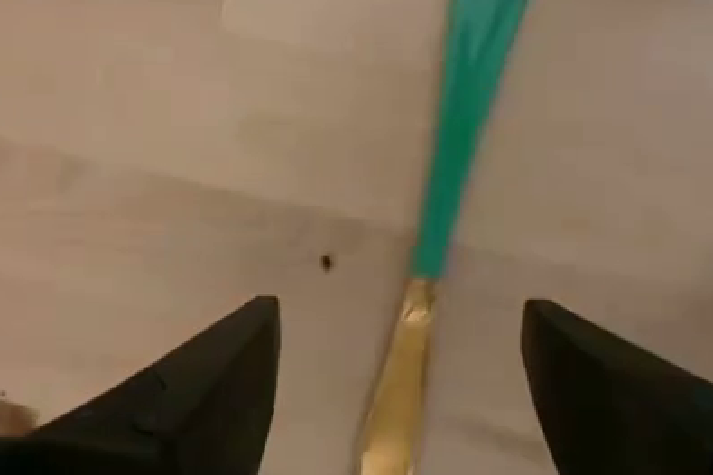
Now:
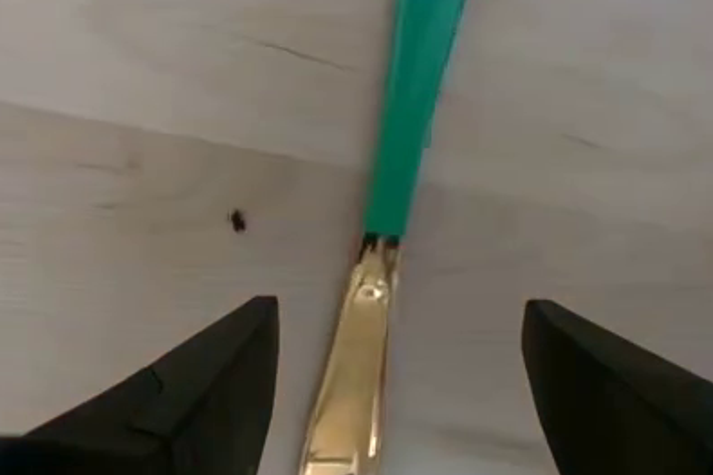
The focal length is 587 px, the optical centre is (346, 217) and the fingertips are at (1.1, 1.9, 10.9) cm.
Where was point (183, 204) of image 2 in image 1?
[290, 249]
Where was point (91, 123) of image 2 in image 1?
[235, 194]
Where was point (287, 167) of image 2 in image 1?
[361, 226]
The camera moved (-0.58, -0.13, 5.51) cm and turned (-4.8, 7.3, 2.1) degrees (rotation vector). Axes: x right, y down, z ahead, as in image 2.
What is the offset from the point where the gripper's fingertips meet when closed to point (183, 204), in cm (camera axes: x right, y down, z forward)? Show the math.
Match in image 1: (290, 249)
Lens distortion: small
Without the rotation = (290, 249) rotated by (4.8, -7.3, -2.1) degrees = (214, 203)
Disparity in x = 214 − 183 = 31 px
Pixels from centre = 214 − 346 = -132 px
Depth = (focal length × move right − pixels from centre × move ahead) / disparity = (587 × (-0.58) − (-132) × 5.51) / 31 = (-340.46 − (-727.32)) / 31 = 386.86 / 31 = 12.5 cm
Right of the camera = (x − centre x) × depth / focal length = (183 − 346) × 12.5 / 587 = -3.5 cm
Down from the camera = (y − centre y) × depth / focal length = (204 − 217) × 12.5 / 587 = -0.3 cm
Offset = (right, down, depth) − fingertips = (-3.5, -0.3, 12.5) − (1.1, 1.9, 10.9) = (-4.6, -2.2, 1.6) cm
Between the fingers? no
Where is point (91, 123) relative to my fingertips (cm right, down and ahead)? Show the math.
Match in image 1: (235, 194)
Lens distortion: small
Without the rotation = (235, 194) rotated by (4.8, -7.3, -2.1) degrees = (152, 148)
Disparity in x = 152 − 91 = 61 px
Pixels from centre = 152 − 346 = -194 px
Depth = (focal length × move right − pixels from centre × move ahead) / disparity = (587 × (-0.58) − (-194) × 5.51) / 61 = (-340.46 − (-1068.94)) / 61 = 728.48 / 61 = 11.9 cm
Right of the camera = (x − centre x) × depth / focal length = (91 − 346) × 11.9 / 587 = -5.2 cm
Down from the camera = (y − centre y) × depth / focal length = (123 − 217) × 11.9 / 587 = -1.9 cm
Offset = (right, down, depth) − fingertips = (-5.2, -1.9, 11.9) − (1.1, 1.9, 10.9) = (-6.3, -3.8, 1.0) cm
Between the fingers? no
